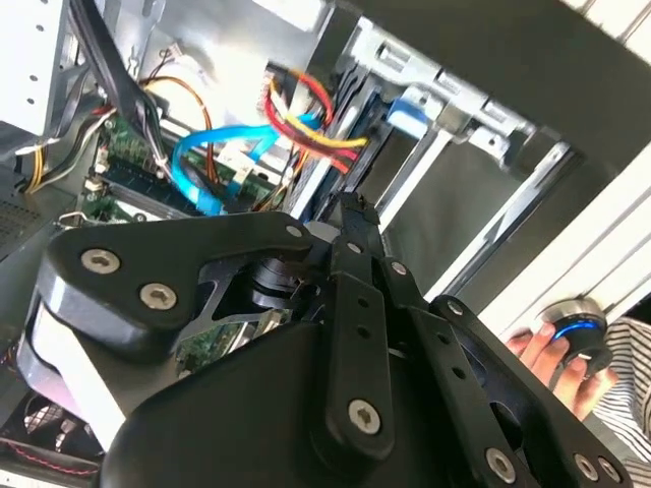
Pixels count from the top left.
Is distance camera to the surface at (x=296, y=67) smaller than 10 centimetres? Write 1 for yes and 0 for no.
0
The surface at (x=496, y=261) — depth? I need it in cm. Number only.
18.6
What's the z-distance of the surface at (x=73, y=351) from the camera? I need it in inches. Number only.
2.6
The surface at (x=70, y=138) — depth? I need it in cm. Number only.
32.8
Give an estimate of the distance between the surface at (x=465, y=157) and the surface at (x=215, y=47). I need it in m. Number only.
0.199
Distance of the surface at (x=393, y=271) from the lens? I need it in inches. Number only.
4.9
